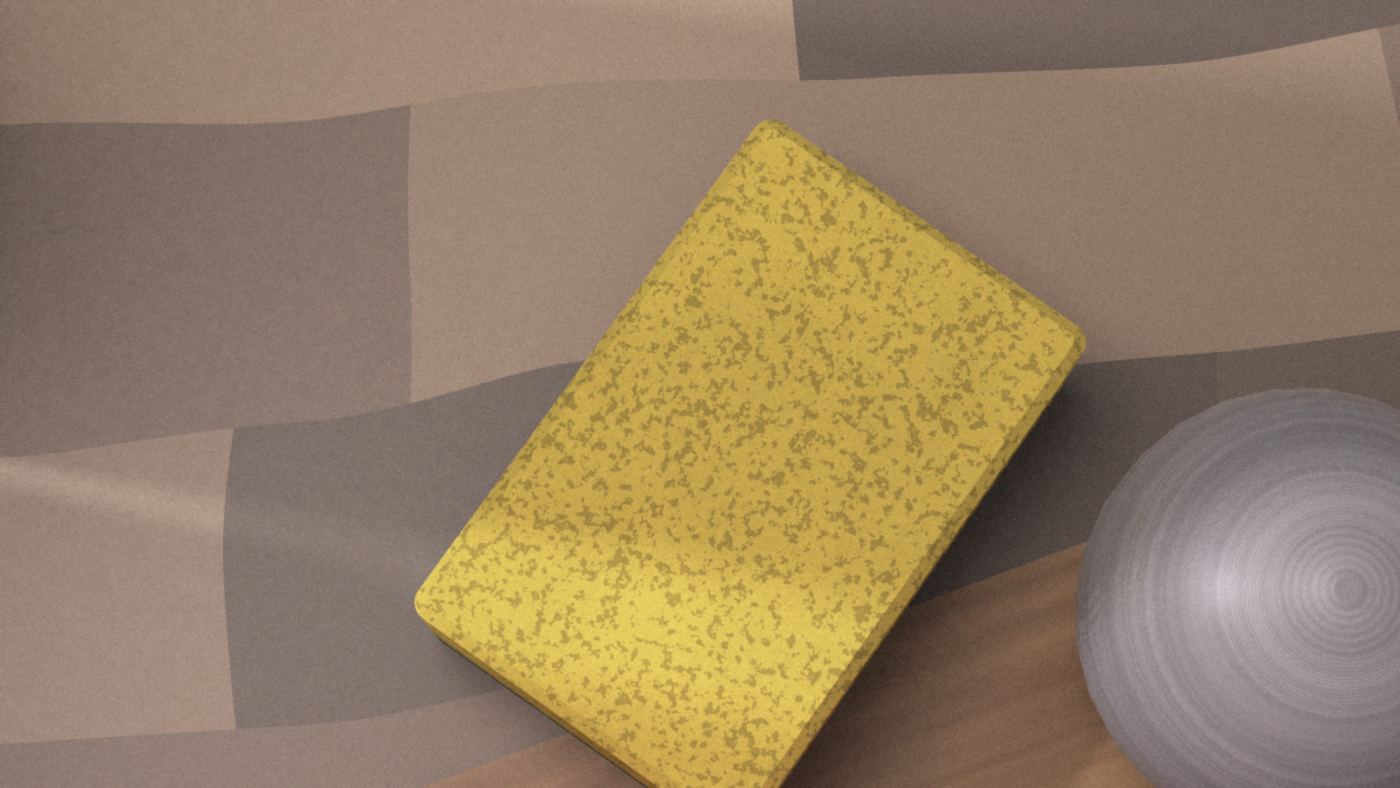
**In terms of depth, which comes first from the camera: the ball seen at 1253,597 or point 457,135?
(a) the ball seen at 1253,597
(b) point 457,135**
(a) the ball seen at 1253,597

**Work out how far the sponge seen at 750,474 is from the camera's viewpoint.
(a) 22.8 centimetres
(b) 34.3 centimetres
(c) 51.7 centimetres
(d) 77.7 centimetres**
(c) 51.7 centimetres

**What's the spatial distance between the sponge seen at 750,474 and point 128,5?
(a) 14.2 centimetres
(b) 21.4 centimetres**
(a) 14.2 centimetres

